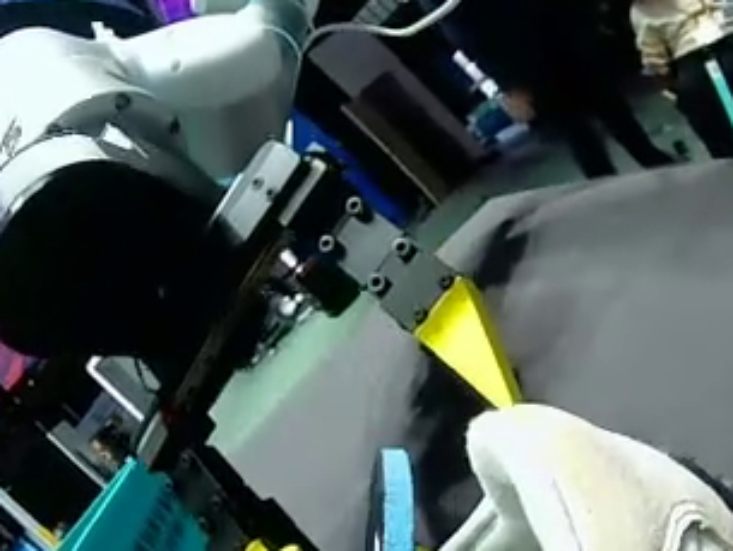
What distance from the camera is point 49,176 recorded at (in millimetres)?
115

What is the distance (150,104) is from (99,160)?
0.343ft

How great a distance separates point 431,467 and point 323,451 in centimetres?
22.4

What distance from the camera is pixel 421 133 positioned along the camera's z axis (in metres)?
5.734

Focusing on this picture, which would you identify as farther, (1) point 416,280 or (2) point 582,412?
(2) point 582,412

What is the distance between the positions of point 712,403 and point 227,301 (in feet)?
0.681

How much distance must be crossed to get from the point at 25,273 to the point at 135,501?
1.473ft

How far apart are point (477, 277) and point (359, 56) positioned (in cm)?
589.7

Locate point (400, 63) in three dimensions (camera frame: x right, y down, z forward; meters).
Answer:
(0.381, -2.560, 5.746)

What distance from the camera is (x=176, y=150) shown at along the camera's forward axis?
0.760 ft

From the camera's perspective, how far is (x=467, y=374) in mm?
128

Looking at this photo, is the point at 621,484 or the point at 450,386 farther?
the point at 450,386

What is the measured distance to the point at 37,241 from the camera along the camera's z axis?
119mm

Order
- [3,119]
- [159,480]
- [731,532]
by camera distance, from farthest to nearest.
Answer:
[159,480] → [3,119] → [731,532]

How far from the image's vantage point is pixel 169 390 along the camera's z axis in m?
0.177

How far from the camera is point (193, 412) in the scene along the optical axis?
0.597 ft

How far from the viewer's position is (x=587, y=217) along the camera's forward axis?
1.544ft

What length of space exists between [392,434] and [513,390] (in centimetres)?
31.7

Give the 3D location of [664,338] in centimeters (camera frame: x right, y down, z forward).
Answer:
(16.5, 2.9, 24.6)

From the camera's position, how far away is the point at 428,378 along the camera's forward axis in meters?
0.460

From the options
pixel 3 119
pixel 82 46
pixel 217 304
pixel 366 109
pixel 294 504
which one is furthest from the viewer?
pixel 366 109

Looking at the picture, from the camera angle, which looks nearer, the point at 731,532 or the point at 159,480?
the point at 731,532

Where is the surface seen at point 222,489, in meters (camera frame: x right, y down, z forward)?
(-0.051, 0.072, 0.159)
